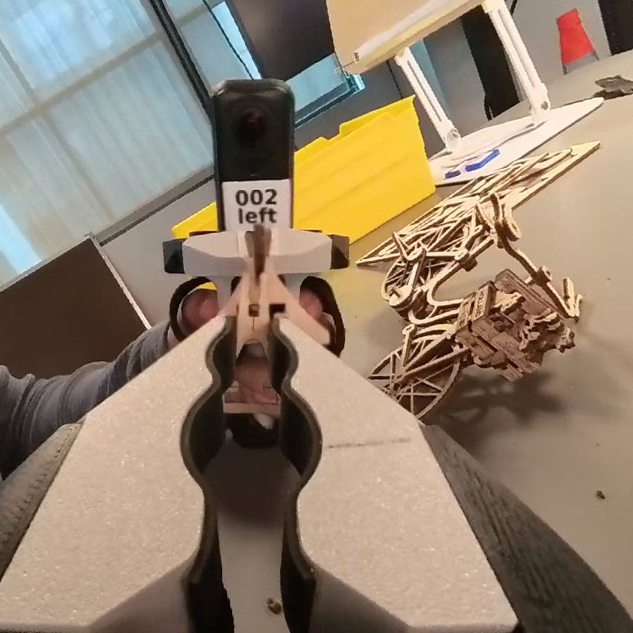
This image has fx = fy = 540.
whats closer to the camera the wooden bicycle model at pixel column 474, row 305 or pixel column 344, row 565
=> Pixel column 344, row 565
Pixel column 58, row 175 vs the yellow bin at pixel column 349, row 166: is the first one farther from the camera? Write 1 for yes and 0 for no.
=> 1
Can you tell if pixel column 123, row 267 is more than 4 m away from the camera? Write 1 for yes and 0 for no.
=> 0
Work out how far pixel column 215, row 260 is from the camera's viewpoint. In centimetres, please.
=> Around 19.2 cm
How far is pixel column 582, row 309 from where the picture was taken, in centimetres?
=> Around 28.7 cm
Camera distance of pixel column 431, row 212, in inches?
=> Around 22.1 in
